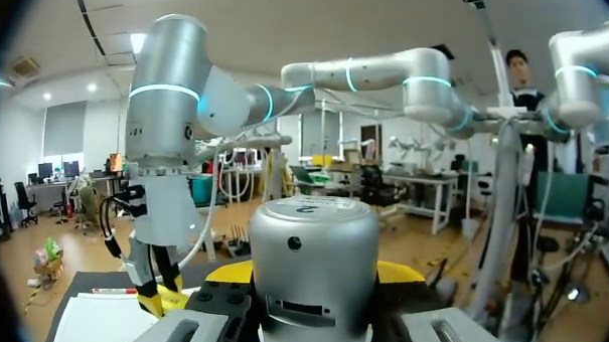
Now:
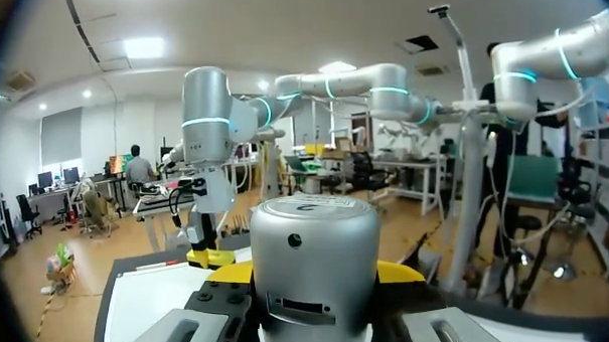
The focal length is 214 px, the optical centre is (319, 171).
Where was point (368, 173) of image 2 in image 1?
[378, 188]
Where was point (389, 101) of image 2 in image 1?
[430, 94]
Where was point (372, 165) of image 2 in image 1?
[382, 179]
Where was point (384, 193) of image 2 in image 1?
[392, 209]
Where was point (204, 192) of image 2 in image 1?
[143, 210]
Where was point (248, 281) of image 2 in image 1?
on the gripper
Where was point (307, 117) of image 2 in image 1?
[316, 125]
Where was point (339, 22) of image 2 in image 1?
[354, 26]
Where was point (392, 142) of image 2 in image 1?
[403, 156]
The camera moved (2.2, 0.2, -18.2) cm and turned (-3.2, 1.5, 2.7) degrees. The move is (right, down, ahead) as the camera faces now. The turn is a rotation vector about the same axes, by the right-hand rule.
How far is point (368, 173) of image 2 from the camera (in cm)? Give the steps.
In image 1: (378, 188)
Lens distortion: small
Corrected for the turn = (378, 188) rotated by (3.2, -1.5, -2.7) degrees = (372, 173)
Parallax in x = 372 - 368 = 4 px, too small to triangulate
Estimated depth ~ 333.8 cm
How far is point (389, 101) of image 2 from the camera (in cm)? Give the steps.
In image 1: (430, 94)
Lens distortion: too large to triangulate
Estimated depth ~ 59.2 cm
